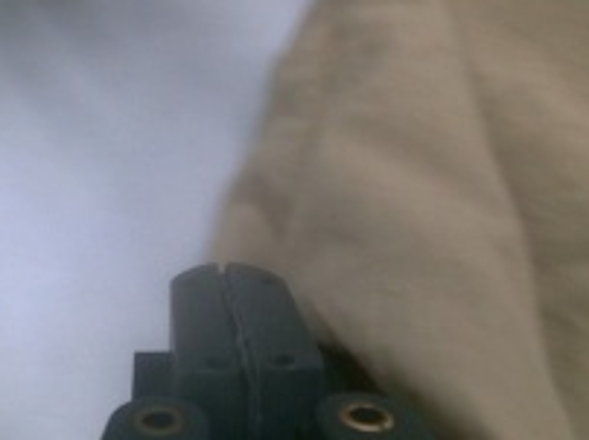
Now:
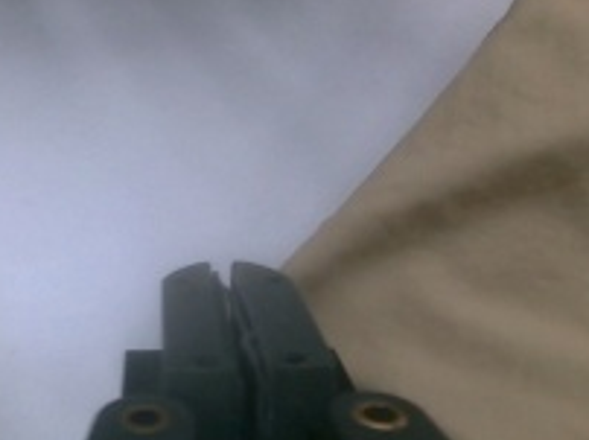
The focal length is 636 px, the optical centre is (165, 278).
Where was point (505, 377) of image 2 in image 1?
hidden
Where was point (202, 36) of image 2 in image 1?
[30, 75]
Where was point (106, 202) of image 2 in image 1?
out of view
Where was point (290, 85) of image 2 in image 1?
[99, 115]
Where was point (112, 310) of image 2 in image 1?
out of view
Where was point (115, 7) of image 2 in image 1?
out of view
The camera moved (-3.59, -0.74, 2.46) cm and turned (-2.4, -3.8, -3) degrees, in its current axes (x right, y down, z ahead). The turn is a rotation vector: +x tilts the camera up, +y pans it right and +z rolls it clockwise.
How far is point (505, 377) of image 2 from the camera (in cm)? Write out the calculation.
Same point in image 1: hidden, so can't triangulate
Estimated depth ≈ 9.5 cm
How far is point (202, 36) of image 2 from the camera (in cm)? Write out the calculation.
Same point in image 1: (30, 75)
Lens distortion: small
Without the rotation = (30, 75) rotated by (2.4, 3.8, 3) degrees = (83, 42)
Disparity in x = 83 - 202 = -119 px
Pixels from centre = 83 - 165 = -82 px
Depth = (focal length × move right - pixels from centre × move ahead) / disparity = (636 × (-3.59) - (-82) × 2.46) / (-119) = (-2283.24 - (-201.72)) / (-119) = -2081.52 / (-119) = 17.5 cm
